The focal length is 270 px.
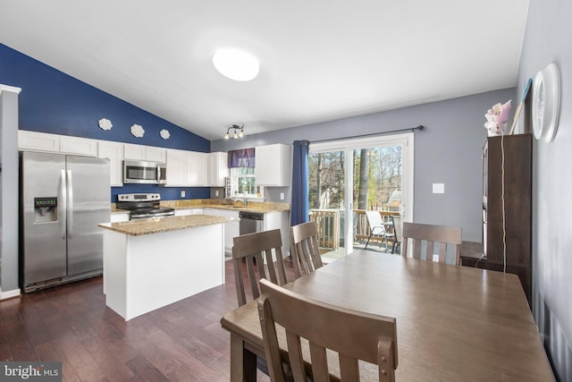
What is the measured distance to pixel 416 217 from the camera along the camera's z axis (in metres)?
3.42

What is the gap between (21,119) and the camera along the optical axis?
3.69 m

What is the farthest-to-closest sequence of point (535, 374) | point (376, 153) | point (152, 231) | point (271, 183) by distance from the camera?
point (271, 183) > point (376, 153) > point (152, 231) > point (535, 374)

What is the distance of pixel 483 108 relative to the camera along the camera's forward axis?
9.72 feet

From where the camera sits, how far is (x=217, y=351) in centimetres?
204

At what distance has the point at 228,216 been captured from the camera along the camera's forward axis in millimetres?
4898

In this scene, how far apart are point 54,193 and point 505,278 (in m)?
4.56

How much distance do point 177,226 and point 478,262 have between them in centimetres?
260

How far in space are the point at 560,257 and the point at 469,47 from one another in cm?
203

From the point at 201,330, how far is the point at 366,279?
1.63 m

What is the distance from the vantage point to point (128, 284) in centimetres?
248

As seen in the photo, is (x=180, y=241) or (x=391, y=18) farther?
(x=180, y=241)

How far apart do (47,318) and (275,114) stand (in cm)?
367

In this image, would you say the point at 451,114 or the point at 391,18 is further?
the point at 451,114

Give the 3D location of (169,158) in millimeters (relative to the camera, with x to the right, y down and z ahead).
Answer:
(-2284, -630, 5199)

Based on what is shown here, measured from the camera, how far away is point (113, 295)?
2674mm

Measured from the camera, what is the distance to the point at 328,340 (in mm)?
593

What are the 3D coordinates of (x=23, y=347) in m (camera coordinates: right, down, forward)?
(-2.04, 1.22, 2.07)

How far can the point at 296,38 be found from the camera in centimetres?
252

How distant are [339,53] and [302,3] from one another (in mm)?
654

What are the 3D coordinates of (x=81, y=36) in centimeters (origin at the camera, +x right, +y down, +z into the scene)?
(-242, -183, 314)

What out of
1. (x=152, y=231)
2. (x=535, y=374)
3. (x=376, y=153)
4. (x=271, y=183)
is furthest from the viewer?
(x=271, y=183)

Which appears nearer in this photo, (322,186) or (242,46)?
(242,46)
